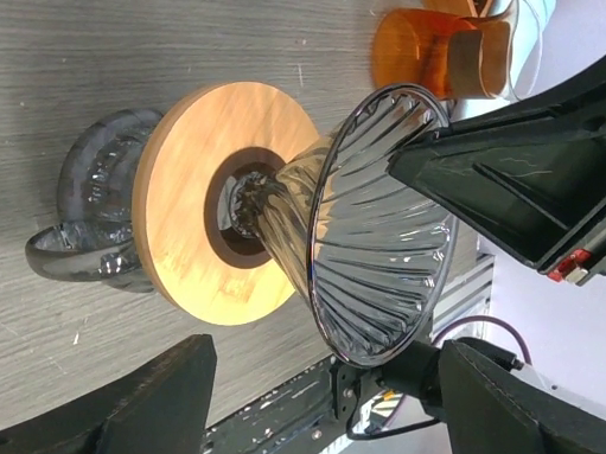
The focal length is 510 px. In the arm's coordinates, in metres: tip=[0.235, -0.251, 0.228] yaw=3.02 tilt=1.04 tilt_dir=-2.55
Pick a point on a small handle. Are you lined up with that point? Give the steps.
Small handle: pixel (82, 251)
Where the gripper would land if lowered vertically: (86, 276)
Gap right in the picture ≈ 0.002 m
Gap up in the picture ≈ 0.011 m
Picture right, in the arm's axes = (cos(yaw), sin(yaw)) = (cos(3.02), sin(3.02)) = (-0.993, 0.121)
Picture up, in the arm's axes = (-sin(yaw), cos(yaw)) = (-0.121, -0.993)
Move = gap right · picture right + gap up · picture up = 0.002 · (-0.993, 0.121) + 0.011 · (-0.121, -0.993) = (-0.003, -0.011) m
Goal = tip + move = (0.235, -0.251) + (-0.003, -0.011) = (0.232, -0.262) m
Distance to move = √((-0.003)² + (-0.011)²) = 0.011 m
Lined up (within 0.02 m)? 0.011 < 0.02, so yes
